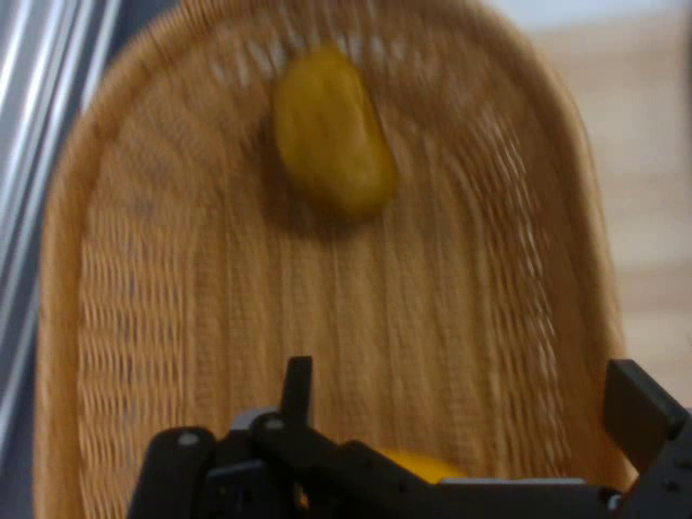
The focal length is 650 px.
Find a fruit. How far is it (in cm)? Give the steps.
Location: (330, 130)
Edge pixels: (297, 57), (361, 217)
Span in pixels = √((361 - 297)² + (217 - 57)²) = 172 px
Physical span ≈ 8.7 cm
Depth = focal length · physical span / span in pixels = 650 · 8.7 / 172 = 32.9 cm
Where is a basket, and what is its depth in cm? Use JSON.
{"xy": [163, 323], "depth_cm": 35.7}
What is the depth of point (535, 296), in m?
0.322
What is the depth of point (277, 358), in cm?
35.8
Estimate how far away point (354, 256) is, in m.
0.361
